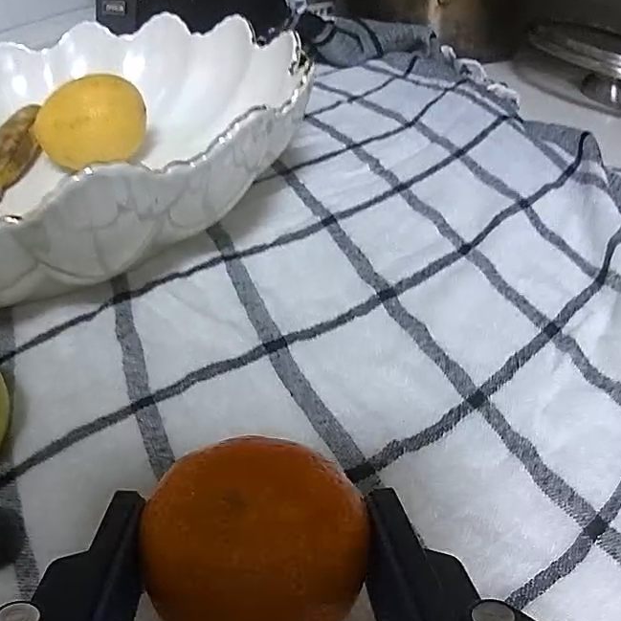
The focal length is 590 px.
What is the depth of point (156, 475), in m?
0.178
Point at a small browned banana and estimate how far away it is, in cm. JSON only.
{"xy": [12, 146], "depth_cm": 31.0}
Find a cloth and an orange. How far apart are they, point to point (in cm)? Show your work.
Cloth: at (608, 388), depth ≈ 18.8 cm
Orange: at (252, 530), depth ≈ 9.8 cm
Offset across the image ≈ 13.1 cm
Depth offset = 18.8 - 9.8 = 9.0 cm
Total distance = √(offset across the image² + depth offset²) = √(13.1² + 9.0²) = 15.9 cm
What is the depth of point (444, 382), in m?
0.197
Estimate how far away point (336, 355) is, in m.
0.210
